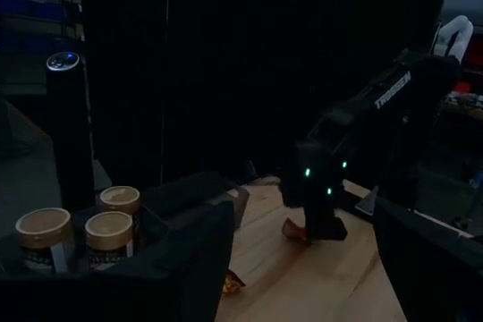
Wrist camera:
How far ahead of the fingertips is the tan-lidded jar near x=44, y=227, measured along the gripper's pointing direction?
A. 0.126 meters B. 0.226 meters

B

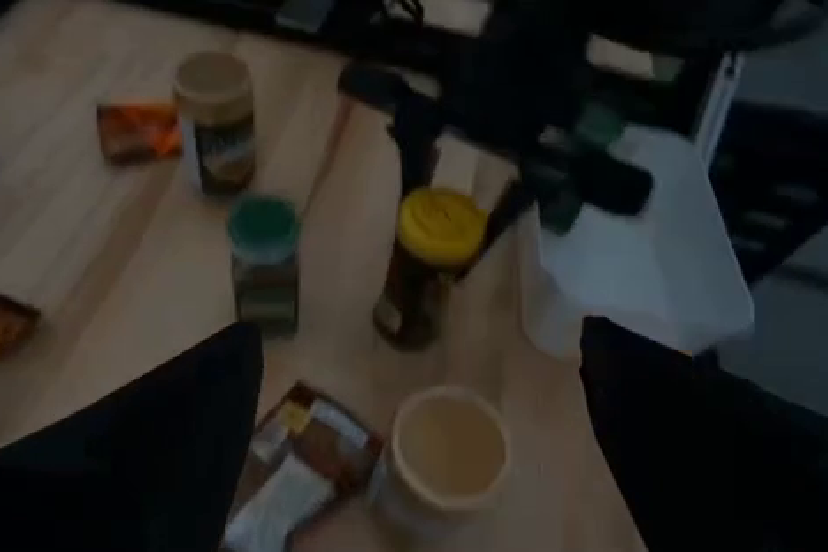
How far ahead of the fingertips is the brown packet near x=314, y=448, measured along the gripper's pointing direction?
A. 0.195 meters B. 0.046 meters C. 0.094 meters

A

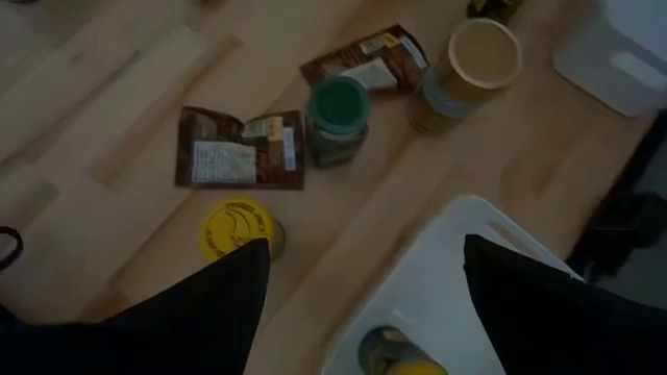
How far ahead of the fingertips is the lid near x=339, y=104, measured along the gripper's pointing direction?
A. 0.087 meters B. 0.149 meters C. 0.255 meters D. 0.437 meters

B

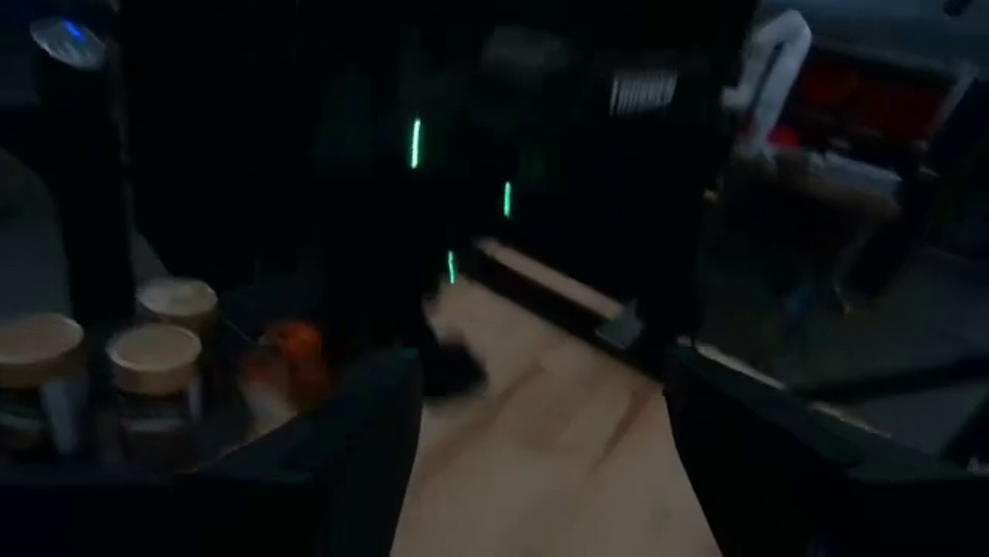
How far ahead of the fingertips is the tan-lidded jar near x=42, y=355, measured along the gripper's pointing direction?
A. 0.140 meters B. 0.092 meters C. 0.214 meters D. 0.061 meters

C

